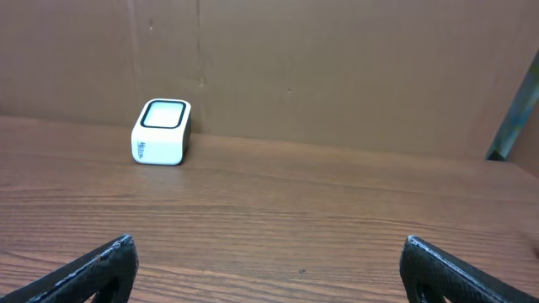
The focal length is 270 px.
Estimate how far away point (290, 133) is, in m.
0.627
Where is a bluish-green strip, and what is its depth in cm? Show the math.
Pixel: (514, 118)
Opposite edges: (511, 104), (531, 114)
Size in the image = sqrt((531 - 511)^2 + (114 - 104)^2) = 22 px
Physical size ≈ 4.8 cm
Depth = focal length * physical size / size in the image = 270 * 4.8 / 22 = 58.9 cm
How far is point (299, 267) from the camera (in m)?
0.313
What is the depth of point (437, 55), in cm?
53.6
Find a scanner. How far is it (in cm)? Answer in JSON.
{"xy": [162, 133], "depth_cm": 47.6}
